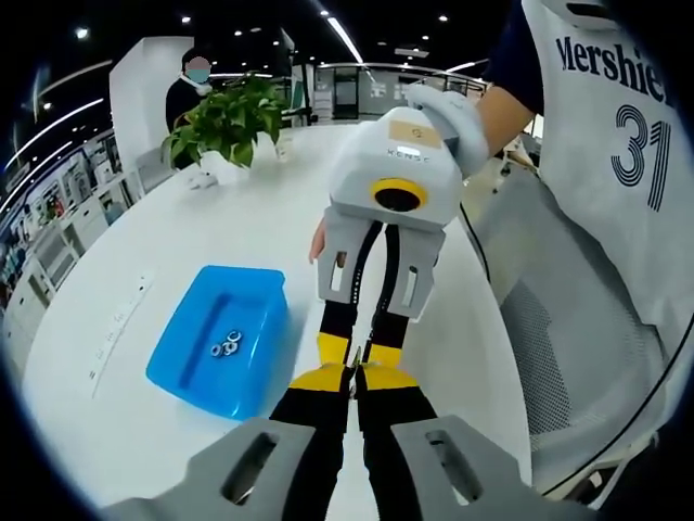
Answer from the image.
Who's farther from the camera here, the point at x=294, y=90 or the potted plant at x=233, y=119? the point at x=294, y=90
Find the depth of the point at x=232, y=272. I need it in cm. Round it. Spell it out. twenty-six centimetres
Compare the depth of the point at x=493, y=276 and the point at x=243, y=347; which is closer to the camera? the point at x=243, y=347
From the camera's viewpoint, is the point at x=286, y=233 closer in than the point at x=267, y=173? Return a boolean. true
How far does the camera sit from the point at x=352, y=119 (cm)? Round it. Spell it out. five hundred forty-three centimetres
